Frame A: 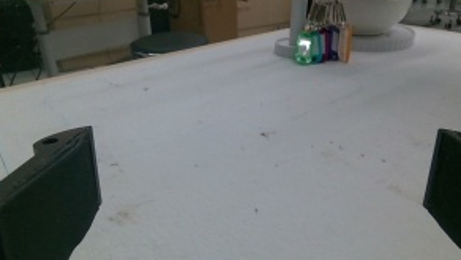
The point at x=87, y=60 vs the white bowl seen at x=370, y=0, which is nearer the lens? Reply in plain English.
Between the point at x=87, y=60 and the white bowl seen at x=370, y=0, the one closer to the camera is the white bowl seen at x=370, y=0.
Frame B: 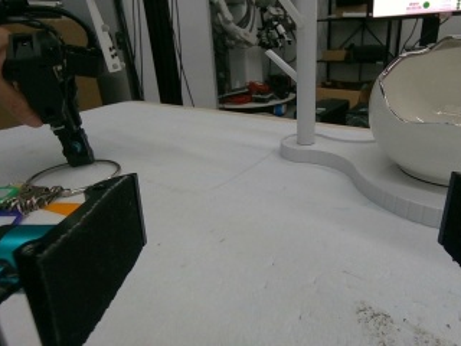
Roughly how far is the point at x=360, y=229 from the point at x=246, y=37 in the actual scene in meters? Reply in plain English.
The 3D distance between the point at x=360, y=229 and the point at x=246, y=37 comes to 2.87 meters.
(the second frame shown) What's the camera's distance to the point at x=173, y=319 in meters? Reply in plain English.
The point at x=173, y=319 sits 0.16 meters from the camera.
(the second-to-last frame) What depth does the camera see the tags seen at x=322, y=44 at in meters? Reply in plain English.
The photo places the tags seen at x=322, y=44 at a depth of 0.44 meters.
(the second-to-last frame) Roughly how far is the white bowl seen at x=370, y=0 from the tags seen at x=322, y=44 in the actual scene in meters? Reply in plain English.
The real-world distance between the white bowl seen at x=370, y=0 and the tags seen at x=322, y=44 is approximately 0.11 meters.
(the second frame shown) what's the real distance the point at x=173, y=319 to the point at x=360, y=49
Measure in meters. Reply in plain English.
The point at x=173, y=319 and the point at x=360, y=49 are 3.02 meters apart.
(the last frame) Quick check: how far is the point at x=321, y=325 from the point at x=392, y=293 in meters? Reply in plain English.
As the crow flies, the point at x=321, y=325 to the point at x=392, y=293 is 0.04 meters.
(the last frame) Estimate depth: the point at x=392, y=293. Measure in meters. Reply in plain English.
The point at x=392, y=293 appears at a camera distance of 0.16 meters.
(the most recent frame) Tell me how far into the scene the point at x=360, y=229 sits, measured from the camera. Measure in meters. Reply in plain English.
The point at x=360, y=229 has a depth from the camera of 0.21 meters.
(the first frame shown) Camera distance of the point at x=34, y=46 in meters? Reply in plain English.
Measured from the camera, the point at x=34, y=46 is 2.35 meters away.
